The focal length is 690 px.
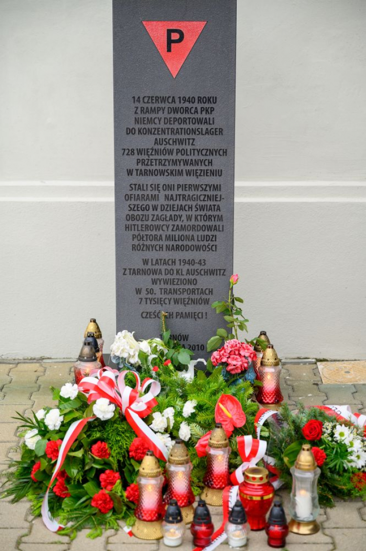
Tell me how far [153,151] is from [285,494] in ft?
7.66

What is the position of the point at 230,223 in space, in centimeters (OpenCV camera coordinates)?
(32, -35, 466)

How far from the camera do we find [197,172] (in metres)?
4.61

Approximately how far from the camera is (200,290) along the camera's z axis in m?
4.73

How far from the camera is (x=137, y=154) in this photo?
461 cm

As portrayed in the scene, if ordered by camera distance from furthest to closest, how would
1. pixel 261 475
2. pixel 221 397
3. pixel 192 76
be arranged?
pixel 192 76
pixel 221 397
pixel 261 475

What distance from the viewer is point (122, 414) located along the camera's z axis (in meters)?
3.68

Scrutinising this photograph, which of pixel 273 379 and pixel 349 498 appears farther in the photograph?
pixel 273 379

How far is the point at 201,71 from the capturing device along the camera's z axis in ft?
14.9

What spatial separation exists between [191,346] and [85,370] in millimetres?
861

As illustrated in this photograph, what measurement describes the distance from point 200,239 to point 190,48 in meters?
1.25

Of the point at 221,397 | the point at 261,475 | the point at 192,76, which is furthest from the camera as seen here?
the point at 192,76

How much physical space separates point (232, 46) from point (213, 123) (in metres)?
0.51

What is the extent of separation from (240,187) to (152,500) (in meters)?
3.04

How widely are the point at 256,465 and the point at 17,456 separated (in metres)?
1.40

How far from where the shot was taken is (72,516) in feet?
10.8

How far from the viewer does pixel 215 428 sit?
348 cm

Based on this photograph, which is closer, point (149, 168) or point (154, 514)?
point (154, 514)

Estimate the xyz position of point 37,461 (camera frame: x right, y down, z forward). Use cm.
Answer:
(-76, 97, 359)

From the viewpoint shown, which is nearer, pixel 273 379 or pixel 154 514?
pixel 154 514

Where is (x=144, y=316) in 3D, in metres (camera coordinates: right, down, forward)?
(-0.27, 0.28, 4.78)

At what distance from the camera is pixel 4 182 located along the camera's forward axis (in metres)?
5.64

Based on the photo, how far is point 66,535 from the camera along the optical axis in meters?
3.19
